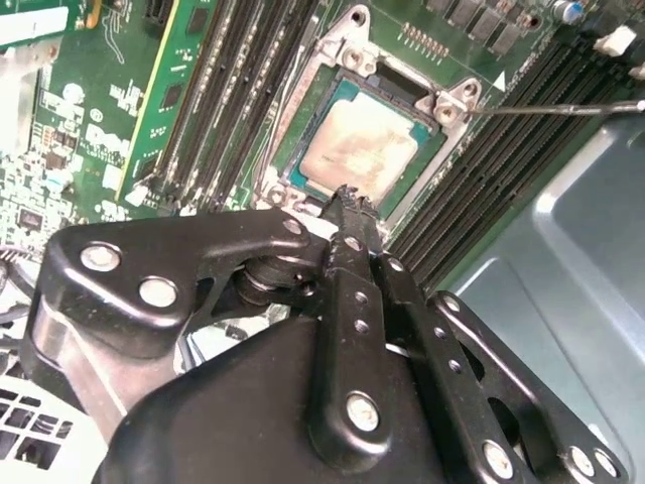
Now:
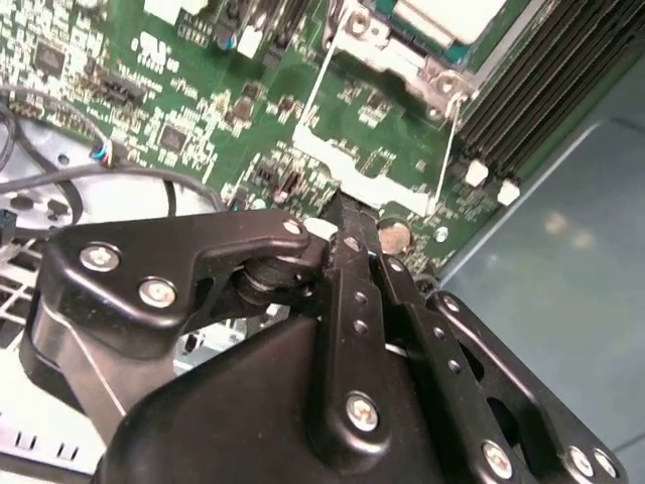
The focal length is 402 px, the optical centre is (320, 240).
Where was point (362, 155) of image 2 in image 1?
hidden
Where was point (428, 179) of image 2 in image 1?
hidden
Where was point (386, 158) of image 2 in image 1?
hidden
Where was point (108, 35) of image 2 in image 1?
[76, 203]
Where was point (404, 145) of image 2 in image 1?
hidden
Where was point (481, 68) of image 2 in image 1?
[390, 217]
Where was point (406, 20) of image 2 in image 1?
[318, 191]
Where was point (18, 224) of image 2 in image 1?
[15, 333]
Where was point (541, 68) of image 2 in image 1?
[442, 216]
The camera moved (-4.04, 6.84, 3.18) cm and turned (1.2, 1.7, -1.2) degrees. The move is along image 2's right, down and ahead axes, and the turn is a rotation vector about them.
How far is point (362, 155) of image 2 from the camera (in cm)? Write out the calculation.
Match in image 1: hidden, so can't triangulate
Estimated depth ≈ 19.7 cm
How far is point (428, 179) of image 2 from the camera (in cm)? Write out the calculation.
Match in image 1: hidden, so can't triangulate
Estimated depth ≈ 20.4 cm
